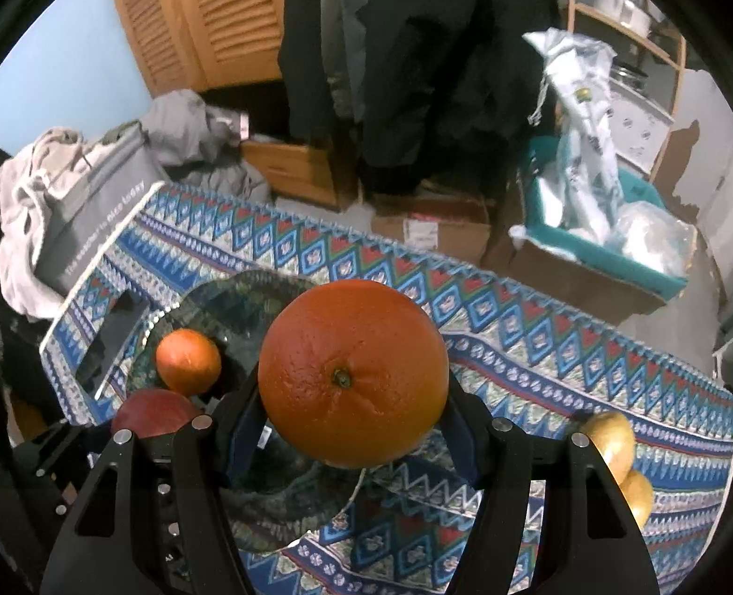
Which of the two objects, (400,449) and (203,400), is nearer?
(400,449)

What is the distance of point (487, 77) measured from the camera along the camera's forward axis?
0.347 meters

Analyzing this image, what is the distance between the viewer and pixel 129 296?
0.302 metres

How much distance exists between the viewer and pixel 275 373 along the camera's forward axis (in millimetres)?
81

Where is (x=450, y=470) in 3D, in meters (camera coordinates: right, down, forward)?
(0.064, 0.127, 0.179)

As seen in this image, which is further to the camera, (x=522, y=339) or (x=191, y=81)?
(x=191, y=81)

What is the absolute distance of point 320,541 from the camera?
0.532 ft

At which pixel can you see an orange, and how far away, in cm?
(352, 370), 7.4 cm

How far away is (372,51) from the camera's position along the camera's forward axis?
0.305 metres

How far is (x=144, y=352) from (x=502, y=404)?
0.336 metres

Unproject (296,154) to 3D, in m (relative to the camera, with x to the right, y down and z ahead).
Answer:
(-0.187, -0.389, 0.699)

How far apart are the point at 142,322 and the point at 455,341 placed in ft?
1.193

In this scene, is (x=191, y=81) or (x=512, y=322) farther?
(x=191, y=81)

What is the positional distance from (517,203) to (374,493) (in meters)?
0.463

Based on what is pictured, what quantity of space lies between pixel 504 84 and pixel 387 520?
559 millimetres

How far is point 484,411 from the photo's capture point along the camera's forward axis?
79 mm

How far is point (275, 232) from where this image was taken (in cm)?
31.6

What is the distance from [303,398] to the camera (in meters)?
0.076
